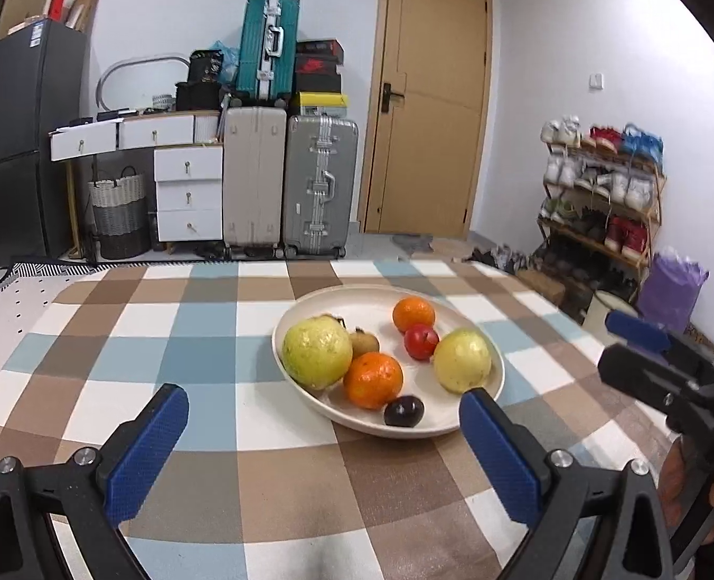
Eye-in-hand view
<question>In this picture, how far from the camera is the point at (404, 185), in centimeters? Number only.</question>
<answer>221.1</answer>
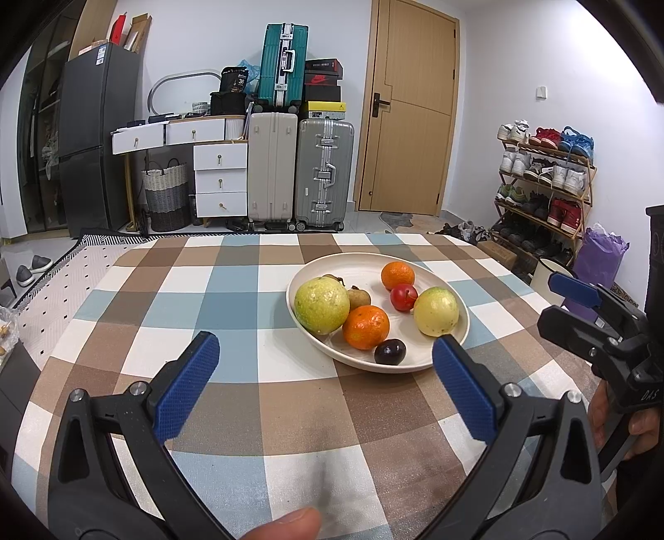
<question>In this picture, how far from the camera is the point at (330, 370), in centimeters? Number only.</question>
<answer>20.4</answer>
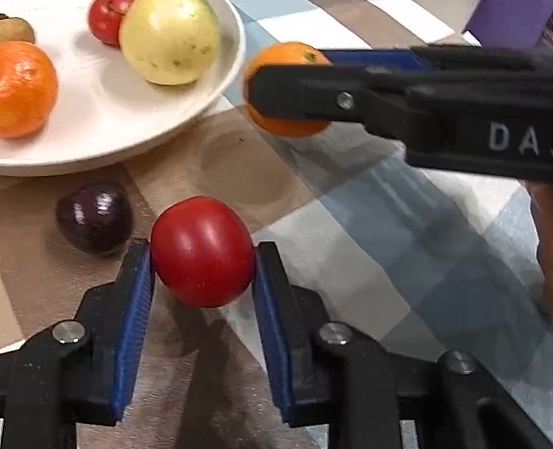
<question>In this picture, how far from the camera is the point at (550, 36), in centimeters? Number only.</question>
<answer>107.6</answer>
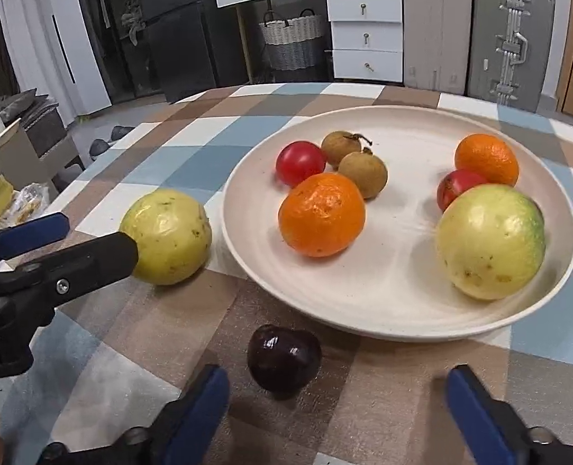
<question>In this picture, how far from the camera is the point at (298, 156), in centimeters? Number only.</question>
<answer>19.3</answer>
